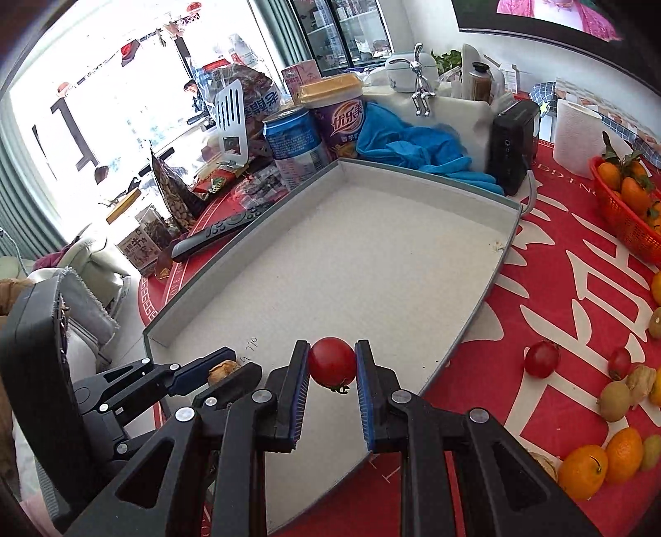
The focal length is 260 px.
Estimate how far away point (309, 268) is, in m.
0.221
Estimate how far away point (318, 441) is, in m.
0.130
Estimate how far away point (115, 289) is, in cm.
109.0
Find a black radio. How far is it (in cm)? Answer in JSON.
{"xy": [515, 133], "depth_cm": 16.1}
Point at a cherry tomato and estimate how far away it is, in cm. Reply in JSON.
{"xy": [331, 358], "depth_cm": 10.7}
